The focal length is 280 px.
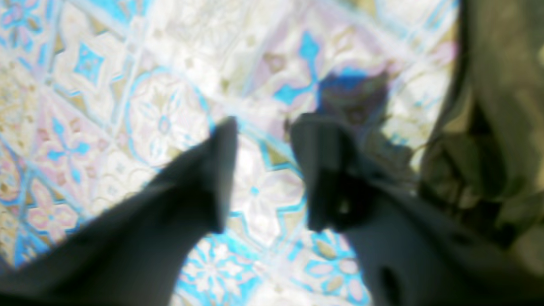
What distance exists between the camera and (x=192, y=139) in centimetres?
21.5

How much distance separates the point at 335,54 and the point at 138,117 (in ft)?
0.54

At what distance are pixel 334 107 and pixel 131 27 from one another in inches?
6.42

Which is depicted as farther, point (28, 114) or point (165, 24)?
point (28, 114)

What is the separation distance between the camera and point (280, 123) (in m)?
0.19

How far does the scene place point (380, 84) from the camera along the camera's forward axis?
0.527 ft

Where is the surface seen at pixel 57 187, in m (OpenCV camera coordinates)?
(-0.218, 0.035, 0.285)

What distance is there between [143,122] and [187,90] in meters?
0.05

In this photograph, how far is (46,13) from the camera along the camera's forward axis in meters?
0.24

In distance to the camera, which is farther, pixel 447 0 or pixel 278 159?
pixel 278 159

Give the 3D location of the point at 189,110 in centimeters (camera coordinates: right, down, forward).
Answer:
(-6.2, -3.2, 20.9)

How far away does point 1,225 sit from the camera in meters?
0.34

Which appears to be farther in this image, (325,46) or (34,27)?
(34,27)

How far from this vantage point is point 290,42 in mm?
171

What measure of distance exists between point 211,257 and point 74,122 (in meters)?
0.17

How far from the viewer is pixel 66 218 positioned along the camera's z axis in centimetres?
29.1

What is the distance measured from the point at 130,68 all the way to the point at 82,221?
169 millimetres

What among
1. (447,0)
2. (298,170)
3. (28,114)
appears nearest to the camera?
(447,0)

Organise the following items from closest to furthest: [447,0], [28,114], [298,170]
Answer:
[447,0] → [298,170] → [28,114]

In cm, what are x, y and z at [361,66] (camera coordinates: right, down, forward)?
(5.3, -5.1, 16.2)

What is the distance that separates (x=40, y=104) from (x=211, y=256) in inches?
8.64

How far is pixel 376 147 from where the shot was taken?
171 mm

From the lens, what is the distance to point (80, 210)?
28.1 centimetres
